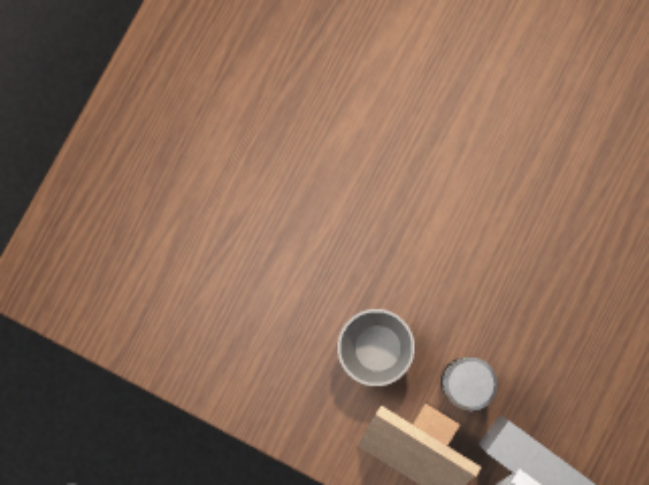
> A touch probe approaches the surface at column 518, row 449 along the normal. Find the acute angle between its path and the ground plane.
90°.
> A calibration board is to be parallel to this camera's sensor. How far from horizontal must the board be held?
8°.
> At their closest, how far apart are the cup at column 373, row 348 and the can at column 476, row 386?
3.6cm.
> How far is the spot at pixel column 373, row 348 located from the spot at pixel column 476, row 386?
17.3cm.
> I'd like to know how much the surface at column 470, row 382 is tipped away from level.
0°.
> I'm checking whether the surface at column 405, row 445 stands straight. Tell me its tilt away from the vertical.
19°.
